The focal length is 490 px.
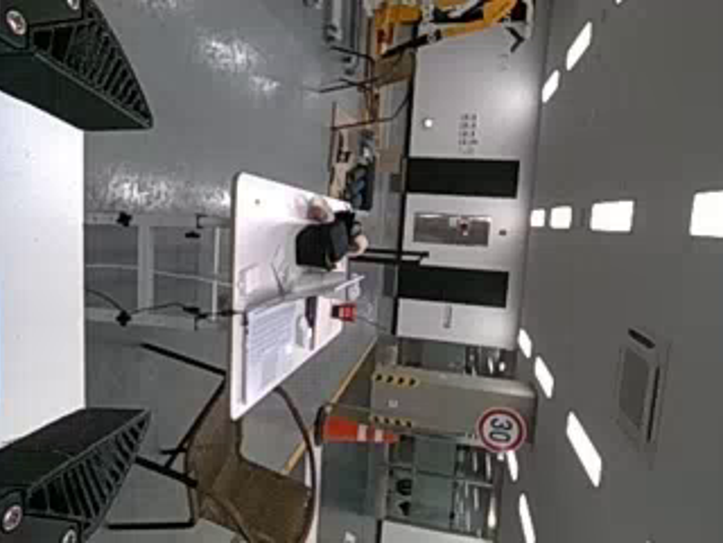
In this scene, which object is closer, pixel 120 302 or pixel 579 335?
pixel 120 302

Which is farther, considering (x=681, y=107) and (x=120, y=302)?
(x=681, y=107)

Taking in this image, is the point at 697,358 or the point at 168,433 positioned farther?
the point at 697,358

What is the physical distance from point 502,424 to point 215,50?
13.534 feet

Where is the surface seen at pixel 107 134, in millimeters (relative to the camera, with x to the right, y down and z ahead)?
(-918, -495, 1700)

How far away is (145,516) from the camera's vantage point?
209.2cm

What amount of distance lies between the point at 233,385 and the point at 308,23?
3342mm

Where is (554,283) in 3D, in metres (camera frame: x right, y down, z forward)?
(2.810, 0.182, 7.330)

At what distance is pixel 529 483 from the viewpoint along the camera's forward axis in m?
7.68

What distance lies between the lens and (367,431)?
16.142 ft

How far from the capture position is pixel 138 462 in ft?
4.83

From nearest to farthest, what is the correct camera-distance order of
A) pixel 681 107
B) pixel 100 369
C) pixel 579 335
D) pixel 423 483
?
1. pixel 100 369
2. pixel 681 107
3. pixel 579 335
4. pixel 423 483

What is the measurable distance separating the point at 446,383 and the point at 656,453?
4.70 meters

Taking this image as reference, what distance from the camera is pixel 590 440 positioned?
16.612 feet

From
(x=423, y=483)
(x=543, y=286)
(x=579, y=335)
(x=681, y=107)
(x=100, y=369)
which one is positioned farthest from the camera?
(x=423, y=483)

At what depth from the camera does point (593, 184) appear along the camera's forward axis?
5.84m

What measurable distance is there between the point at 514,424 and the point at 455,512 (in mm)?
6631

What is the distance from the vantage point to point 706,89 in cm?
345.1

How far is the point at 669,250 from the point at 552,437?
146.64 inches

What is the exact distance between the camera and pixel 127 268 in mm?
1801

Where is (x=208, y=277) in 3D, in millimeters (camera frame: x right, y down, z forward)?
(-768, 29, 2415)

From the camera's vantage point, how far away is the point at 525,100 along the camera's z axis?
8837mm

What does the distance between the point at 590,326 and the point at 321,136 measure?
3553mm
